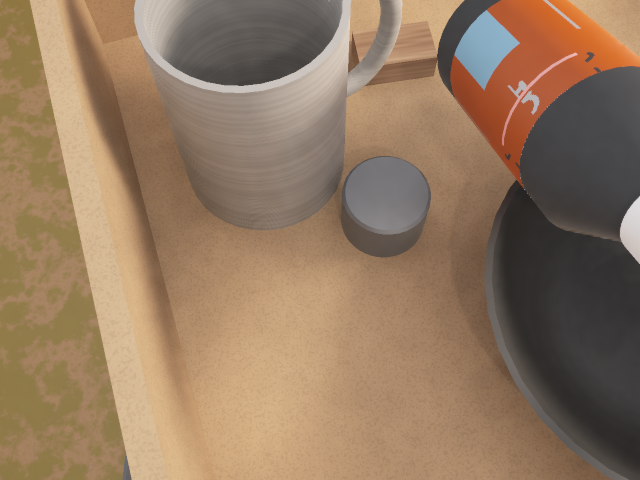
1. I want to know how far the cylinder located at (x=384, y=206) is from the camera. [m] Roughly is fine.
0.33
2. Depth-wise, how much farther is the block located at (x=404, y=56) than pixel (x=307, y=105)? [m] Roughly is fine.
0.10
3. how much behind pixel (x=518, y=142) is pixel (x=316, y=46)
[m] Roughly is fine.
0.09
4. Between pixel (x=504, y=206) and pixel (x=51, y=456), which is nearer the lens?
pixel (x=504, y=206)
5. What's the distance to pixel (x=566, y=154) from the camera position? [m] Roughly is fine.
0.22
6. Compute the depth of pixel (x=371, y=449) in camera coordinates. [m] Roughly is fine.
0.31
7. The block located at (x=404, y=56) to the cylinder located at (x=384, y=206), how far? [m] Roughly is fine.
0.10
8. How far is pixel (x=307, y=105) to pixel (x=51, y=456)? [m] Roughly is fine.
1.00
